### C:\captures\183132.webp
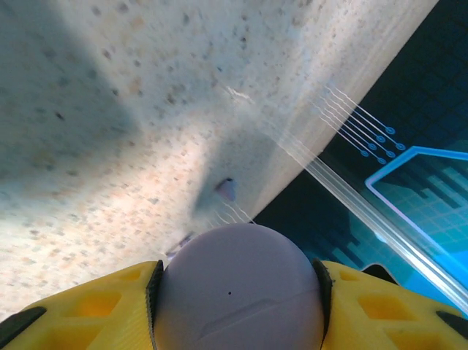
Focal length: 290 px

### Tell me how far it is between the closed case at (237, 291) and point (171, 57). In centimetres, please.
It's about 6.7cm.

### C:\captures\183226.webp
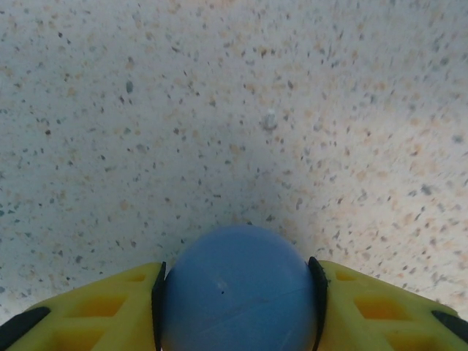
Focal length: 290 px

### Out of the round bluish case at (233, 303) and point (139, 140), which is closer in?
The round bluish case at (233, 303) is nearer.

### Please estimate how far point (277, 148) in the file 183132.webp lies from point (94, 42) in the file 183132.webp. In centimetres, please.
Roughly 25.4cm in a straight line.

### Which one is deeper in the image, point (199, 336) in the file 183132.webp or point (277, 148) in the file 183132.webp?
That would be point (277, 148) in the file 183132.webp.

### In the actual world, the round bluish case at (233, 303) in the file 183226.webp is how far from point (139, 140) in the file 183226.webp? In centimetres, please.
approx 8.0cm

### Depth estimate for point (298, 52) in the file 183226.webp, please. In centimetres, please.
Its depth is about 12.7cm.

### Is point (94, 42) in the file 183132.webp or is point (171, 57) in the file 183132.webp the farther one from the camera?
The farther one is point (171, 57) in the file 183132.webp.

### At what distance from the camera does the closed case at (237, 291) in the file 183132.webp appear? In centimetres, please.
About 7.3cm.

